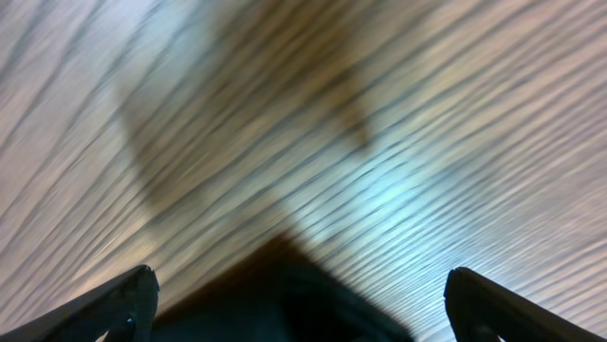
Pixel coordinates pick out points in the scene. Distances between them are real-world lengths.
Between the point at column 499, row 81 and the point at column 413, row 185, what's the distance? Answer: Roughly 5.1 cm.
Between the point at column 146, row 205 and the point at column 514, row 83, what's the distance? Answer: Roughly 15.1 cm.
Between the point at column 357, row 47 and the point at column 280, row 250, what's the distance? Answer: Roughly 9.3 cm.
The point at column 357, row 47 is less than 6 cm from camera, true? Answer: No.
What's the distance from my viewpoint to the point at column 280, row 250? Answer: Roughly 14.4 cm.
